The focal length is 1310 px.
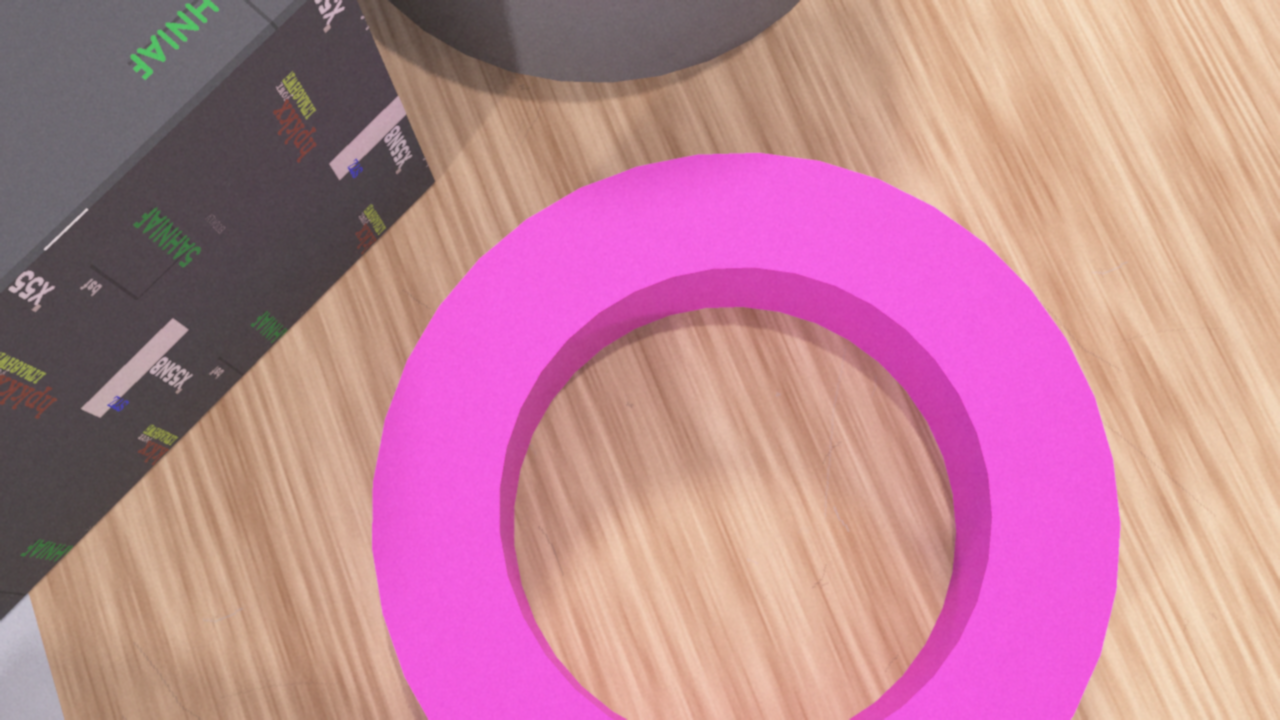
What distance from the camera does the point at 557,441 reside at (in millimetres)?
228

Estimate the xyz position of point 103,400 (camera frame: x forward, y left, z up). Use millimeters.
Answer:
(195, 80, -6)

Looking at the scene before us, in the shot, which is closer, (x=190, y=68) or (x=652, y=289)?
(x=190, y=68)

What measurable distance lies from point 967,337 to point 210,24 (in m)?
0.121

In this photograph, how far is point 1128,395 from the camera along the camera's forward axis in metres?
0.230

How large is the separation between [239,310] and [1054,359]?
130mm

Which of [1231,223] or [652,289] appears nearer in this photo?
[652,289]

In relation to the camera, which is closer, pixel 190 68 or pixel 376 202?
pixel 190 68

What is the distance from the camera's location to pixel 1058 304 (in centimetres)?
23.3

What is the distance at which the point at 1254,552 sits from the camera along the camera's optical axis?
0.223 m

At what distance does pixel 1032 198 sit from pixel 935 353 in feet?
0.160

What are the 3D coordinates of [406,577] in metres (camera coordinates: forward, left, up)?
(0.199, 0.036, -0.033)

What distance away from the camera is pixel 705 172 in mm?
214

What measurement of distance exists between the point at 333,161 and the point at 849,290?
83mm

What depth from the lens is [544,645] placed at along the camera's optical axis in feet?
0.680

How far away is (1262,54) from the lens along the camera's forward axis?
0.244 m

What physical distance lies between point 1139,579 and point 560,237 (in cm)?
11.4

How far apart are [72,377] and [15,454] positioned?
0.014 meters

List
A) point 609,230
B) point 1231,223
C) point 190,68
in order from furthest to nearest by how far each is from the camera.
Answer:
point 1231,223
point 609,230
point 190,68

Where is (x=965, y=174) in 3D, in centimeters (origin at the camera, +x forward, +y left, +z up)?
(23.9, -6.0, 3.4)

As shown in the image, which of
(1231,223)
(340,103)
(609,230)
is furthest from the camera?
(1231,223)

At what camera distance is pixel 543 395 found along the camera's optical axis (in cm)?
21.9

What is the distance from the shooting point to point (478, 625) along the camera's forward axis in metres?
0.197
